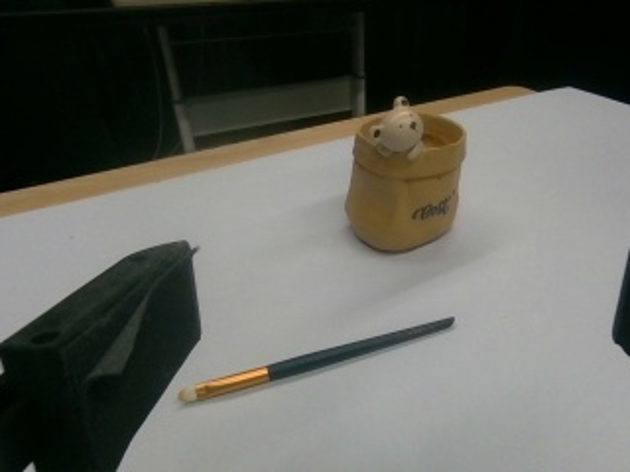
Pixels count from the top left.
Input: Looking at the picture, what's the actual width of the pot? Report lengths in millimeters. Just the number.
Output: 72
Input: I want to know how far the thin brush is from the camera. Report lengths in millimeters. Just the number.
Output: 225
